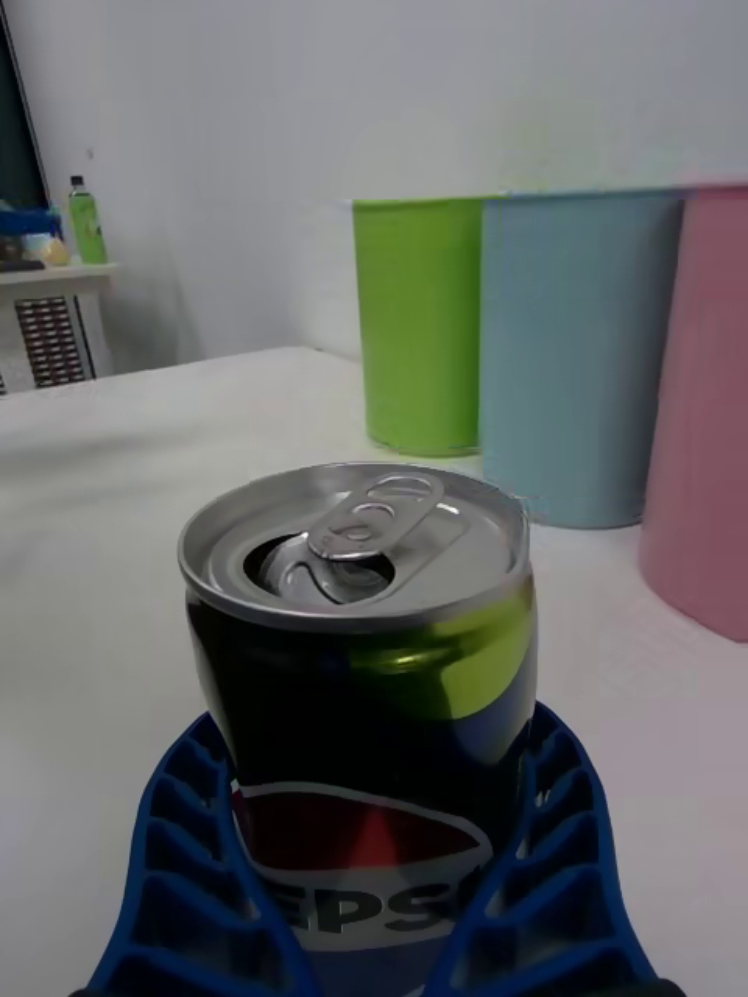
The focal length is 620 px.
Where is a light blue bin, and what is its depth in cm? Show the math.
Location: (575, 320)
Endpoints: (572, 525), (583, 195)
Span in the image = √((583 − 572)² + (525 − 195)²) = 330 px
Physical span ≈ 21.5 cm
Distance from the camera = focal length × physical span ÷ span in the image = 620 × 21.5 ÷ 330 = 40.4 cm
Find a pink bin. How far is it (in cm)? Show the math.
Location: (694, 538)
Endpoints: (694, 197), (694, 617)
Span in the image = 617 − 197 = 420 px
Physical span ≈ 21.9 cm
Distance from the camera = focal length × physical span ÷ span in the image = 620 × 21.9 ÷ 420 = 32.3 cm
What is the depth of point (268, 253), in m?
1.100
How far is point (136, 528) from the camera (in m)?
0.473
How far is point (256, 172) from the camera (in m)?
1.050
